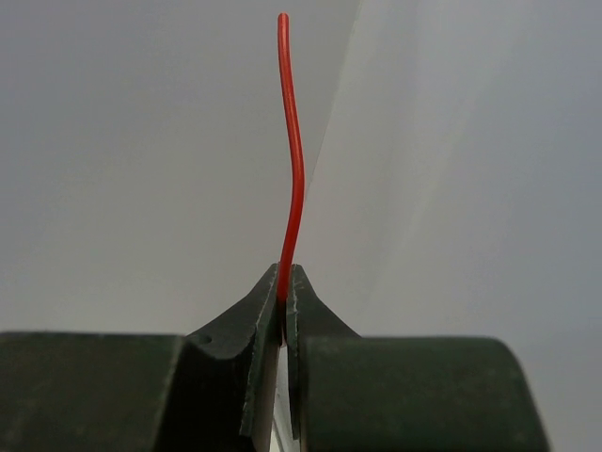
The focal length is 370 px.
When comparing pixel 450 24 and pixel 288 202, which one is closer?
pixel 450 24

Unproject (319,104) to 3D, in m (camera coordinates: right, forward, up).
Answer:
(0.026, 0.538, 0.185)

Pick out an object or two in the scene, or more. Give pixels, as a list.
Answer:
- red cable (296, 170)

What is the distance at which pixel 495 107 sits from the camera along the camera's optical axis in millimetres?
288

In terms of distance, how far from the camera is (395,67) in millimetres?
407

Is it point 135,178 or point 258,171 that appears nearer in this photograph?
point 135,178

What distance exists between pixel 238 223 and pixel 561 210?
1.539ft

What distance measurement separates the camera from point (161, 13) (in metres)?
0.425

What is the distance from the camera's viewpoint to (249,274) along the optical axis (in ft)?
2.285

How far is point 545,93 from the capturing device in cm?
25.0

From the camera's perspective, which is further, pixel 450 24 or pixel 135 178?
pixel 135 178

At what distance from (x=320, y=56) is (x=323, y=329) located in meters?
0.491

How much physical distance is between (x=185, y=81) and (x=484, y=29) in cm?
34.7

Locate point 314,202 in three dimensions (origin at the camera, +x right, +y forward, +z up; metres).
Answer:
(0.021, 0.600, 0.047)

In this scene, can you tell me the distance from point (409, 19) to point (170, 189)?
38.3cm

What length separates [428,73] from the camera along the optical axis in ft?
1.177

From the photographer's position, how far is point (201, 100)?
1.602ft

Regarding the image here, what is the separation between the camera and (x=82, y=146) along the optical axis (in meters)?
0.472
